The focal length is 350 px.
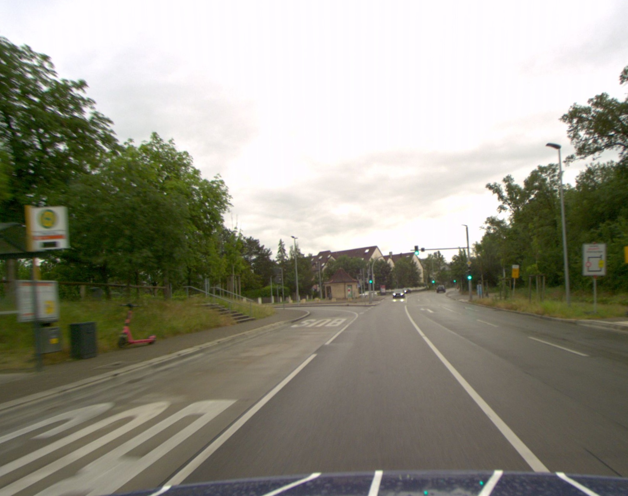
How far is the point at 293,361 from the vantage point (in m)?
8.61

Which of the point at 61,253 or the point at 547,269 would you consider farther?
the point at 547,269

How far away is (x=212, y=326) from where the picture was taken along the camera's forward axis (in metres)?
15.8

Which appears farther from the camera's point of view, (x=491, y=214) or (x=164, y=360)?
(x=491, y=214)

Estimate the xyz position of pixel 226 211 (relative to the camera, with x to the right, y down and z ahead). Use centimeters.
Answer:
(-585, -242, 2755)

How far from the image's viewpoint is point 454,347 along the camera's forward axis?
8919 mm

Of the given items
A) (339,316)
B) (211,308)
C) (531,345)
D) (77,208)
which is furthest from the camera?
(339,316)

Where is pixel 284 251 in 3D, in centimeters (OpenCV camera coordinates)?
(-527, 100, 7660)

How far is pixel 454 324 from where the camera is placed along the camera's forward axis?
1432 centimetres

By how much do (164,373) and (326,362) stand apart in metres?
3.51

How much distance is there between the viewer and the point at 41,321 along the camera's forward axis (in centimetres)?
907

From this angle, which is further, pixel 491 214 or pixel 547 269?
pixel 491 214

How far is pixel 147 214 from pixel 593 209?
111 ft

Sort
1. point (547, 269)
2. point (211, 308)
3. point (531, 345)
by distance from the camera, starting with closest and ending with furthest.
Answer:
point (531, 345) → point (211, 308) → point (547, 269)

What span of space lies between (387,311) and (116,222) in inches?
659

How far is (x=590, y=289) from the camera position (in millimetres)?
22148

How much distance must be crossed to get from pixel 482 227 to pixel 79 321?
70.6 m

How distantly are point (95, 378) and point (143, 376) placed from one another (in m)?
0.79

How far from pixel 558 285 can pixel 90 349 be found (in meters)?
33.7

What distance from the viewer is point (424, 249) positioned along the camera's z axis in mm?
36826

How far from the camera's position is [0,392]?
690cm

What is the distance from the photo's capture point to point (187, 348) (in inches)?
424

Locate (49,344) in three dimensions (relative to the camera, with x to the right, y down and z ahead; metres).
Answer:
(-5.63, 2.19, 8.78)
